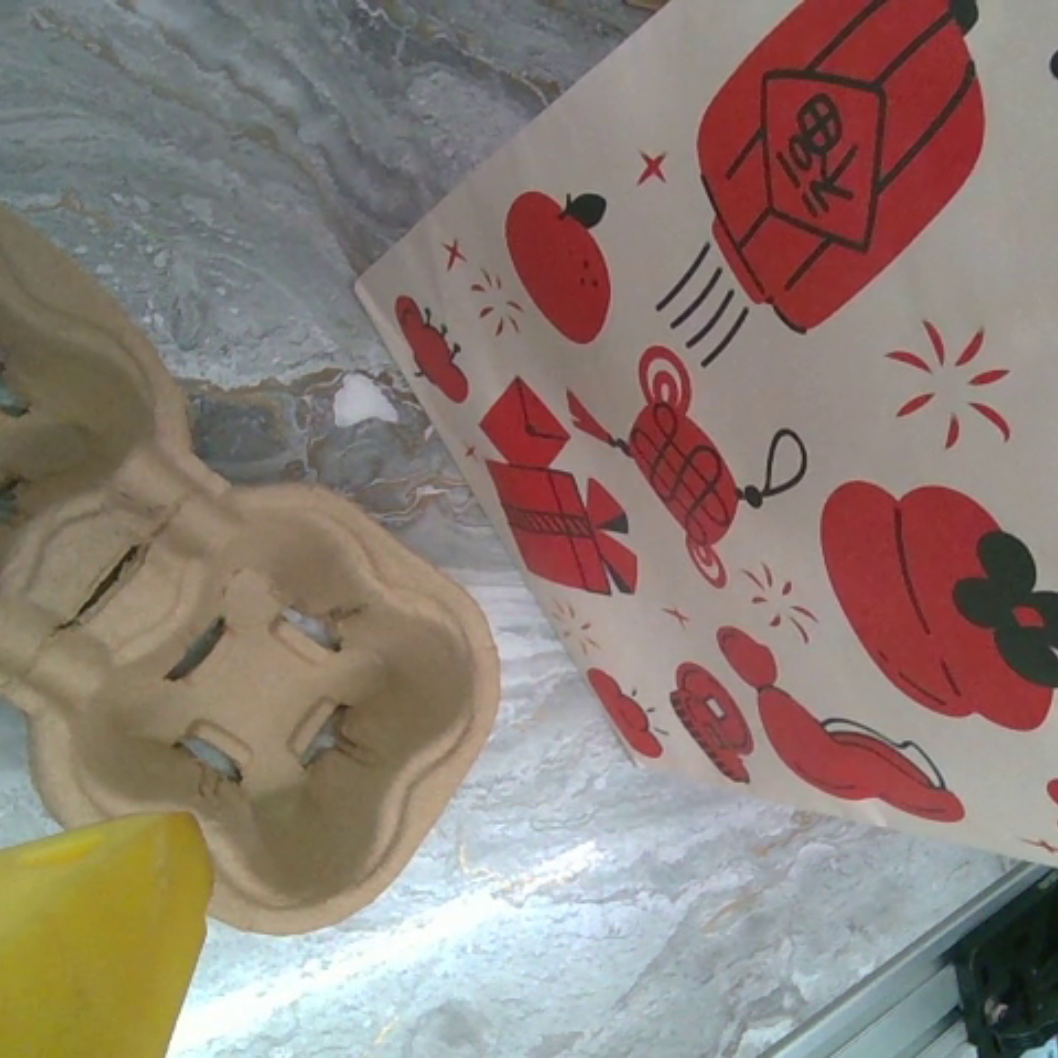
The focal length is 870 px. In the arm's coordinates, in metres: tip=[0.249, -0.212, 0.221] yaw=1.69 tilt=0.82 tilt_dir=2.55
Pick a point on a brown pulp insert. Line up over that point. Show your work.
Brown pulp insert: at (219, 651)
Going straight down, the gripper lands at: (250, 729)
Offset right in the image ≈ -0.010 m
Offset up in the image ≈ 0.022 m
Image right, in the arm's axes = (cos(yaw), sin(yaw)) = (cos(1.69), sin(1.69)) = (-0.119, 0.993)
Image up, in the arm's axes = (-sin(yaw), cos(yaw)) = (-0.993, -0.119)
Move = offset right × image right + offset up × image up = -0.010 × (-0.119, 0.993) + 0.022 × (-0.993, -0.119) = (-0.021, -0.013) m
New position = tip + move = (0.249, -0.212) + (-0.021, -0.013) = (0.228, -0.225) m
Distance to move = √((-0.021)² + (-0.013)²) = 0.025 m
Lined up already (within 0.02 m)? 0.025 ≥ 0.02, so no
